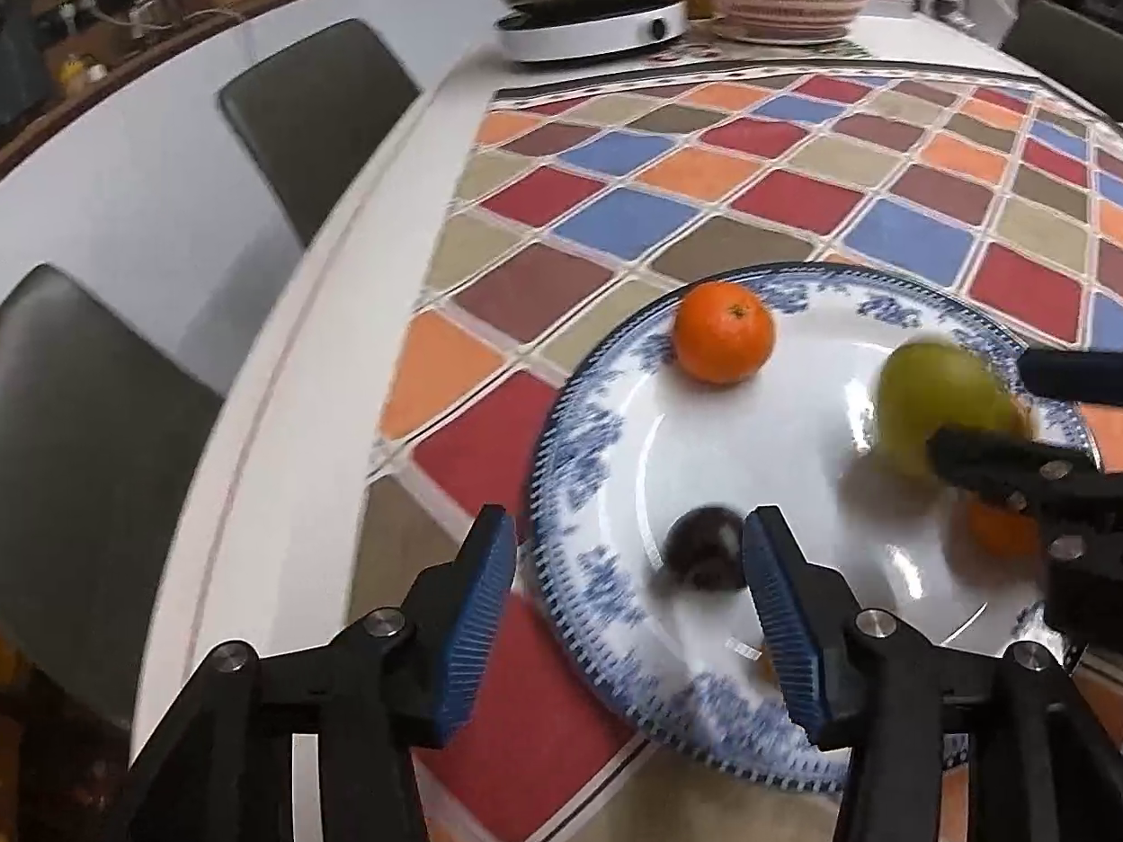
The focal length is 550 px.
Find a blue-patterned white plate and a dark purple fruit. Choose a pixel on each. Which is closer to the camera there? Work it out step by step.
Blue-patterned white plate: at (637, 443), depth ≈ 20.3 cm
Dark purple fruit: at (703, 545), depth ≈ 15.3 cm
Depths: 15.3 < 20.3
Closer to the camera: dark purple fruit
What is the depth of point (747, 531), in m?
0.120
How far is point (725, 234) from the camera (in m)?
0.301
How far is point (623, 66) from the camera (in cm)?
57.1
